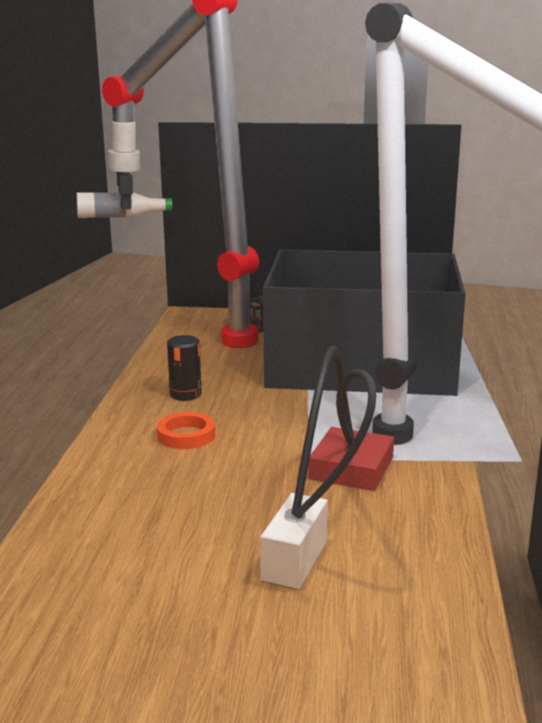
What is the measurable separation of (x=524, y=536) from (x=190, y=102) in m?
3.485

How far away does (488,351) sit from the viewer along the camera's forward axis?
13.271 ft

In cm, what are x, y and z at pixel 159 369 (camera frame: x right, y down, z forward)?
(-24.8, 1.8, 195.8)

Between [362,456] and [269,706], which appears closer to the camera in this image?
[269,706]

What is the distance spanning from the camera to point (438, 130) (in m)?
2.156

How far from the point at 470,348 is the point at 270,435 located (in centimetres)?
260.1

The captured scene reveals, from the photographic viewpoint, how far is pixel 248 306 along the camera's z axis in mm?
2066

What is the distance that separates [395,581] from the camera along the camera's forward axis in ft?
4.048

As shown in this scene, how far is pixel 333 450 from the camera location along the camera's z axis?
1501 mm

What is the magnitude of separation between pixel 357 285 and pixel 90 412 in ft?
5.630

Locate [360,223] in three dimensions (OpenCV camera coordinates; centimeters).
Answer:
(23.0, -35.3, 226.3)

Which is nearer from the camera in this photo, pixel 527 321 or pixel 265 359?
pixel 265 359

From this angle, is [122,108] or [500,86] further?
[122,108]

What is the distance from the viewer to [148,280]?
16.800 feet

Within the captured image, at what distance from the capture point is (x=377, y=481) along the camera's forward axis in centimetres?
146.3

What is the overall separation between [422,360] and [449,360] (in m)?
0.053

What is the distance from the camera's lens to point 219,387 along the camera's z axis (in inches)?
73.30
